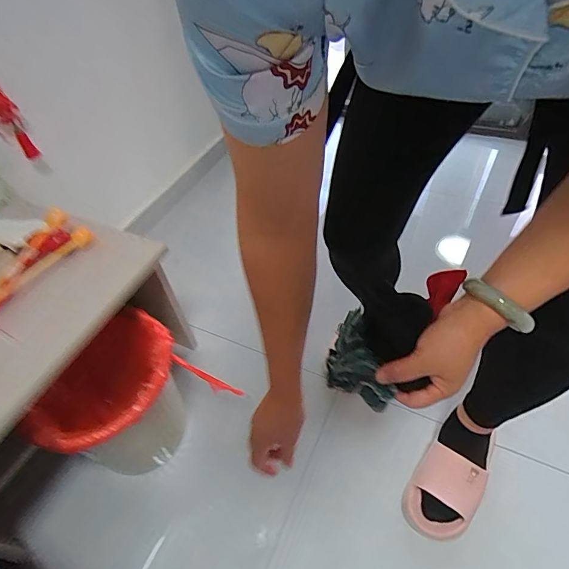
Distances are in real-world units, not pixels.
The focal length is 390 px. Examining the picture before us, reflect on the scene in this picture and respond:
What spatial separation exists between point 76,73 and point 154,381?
0.946 meters

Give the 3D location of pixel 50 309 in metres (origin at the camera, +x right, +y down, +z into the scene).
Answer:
(-0.423, 0.044, 0.679)

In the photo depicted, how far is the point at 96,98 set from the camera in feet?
3.710

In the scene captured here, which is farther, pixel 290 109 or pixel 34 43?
pixel 34 43

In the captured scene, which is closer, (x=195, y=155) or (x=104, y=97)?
(x=104, y=97)

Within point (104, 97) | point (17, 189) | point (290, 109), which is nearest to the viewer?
point (290, 109)

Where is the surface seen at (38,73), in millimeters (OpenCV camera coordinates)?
(-607, -522, 916)

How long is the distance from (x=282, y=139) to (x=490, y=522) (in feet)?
3.483

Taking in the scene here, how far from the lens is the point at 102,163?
3.769ft

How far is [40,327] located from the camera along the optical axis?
66.6 centimetres

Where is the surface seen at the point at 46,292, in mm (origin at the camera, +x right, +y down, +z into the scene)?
(-423, 13, 669)

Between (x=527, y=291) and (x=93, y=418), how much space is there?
0.805m

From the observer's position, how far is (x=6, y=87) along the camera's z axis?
80.1cm

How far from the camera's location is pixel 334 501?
803mm

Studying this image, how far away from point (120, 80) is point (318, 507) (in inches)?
53.04

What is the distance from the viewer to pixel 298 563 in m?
0.740

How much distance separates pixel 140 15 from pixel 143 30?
0.043 meters

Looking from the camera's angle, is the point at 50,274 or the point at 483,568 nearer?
the point at 50,274

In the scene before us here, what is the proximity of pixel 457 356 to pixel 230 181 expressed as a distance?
4.897ft

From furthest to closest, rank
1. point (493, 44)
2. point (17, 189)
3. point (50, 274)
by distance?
point (17, 189), point (50, 274), point (493, 44)

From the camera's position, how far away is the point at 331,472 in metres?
0.817

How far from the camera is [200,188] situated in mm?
1582

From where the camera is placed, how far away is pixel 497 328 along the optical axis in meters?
0.381
